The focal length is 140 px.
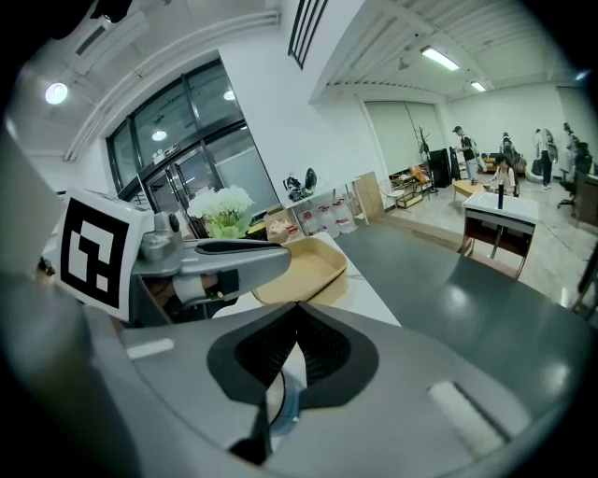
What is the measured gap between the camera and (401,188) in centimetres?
262.0

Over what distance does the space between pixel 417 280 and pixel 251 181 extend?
2.883 metres

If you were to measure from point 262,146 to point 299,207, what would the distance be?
4.275ft

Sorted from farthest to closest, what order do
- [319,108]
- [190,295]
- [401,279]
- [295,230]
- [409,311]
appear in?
[319,108] > [295,230] > [401,279] > [409,311] > [190,295]

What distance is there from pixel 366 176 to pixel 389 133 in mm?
1380

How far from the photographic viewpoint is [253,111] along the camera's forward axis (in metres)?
2.000

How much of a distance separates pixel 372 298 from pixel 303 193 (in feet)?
6.395

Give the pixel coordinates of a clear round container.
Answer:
(284, 402)

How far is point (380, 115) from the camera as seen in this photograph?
2.402 metres

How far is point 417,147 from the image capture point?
2.721 metres

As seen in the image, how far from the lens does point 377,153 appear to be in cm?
253.6

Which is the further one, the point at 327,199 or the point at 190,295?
the point at 327,199

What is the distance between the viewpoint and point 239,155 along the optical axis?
2431mm

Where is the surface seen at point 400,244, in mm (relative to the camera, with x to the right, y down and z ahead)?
(1178, 126, 1445)

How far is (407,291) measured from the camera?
2.908 feet

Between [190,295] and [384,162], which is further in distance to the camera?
[384,162]

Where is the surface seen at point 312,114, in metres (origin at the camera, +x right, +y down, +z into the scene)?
(0.246, -2.196, 2.154)

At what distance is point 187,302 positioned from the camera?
0.087m
